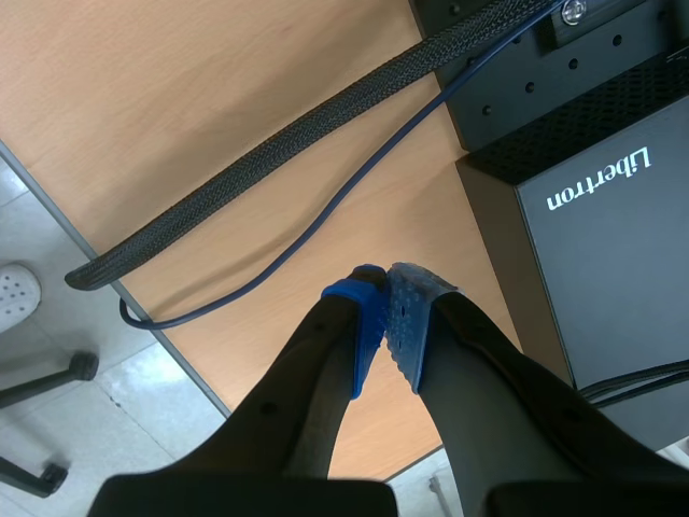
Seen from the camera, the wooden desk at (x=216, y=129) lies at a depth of 25.0 cm.
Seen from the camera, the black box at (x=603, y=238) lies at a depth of 23.3 cm.
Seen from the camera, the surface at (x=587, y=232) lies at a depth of 22.9 cm.
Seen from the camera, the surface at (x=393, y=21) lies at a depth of 24.4 cm.
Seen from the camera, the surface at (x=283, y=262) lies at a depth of 28.5 cm.
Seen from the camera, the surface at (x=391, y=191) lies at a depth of 28.2 cm.
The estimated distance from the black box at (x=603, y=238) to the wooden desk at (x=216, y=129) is 23.0 cm.
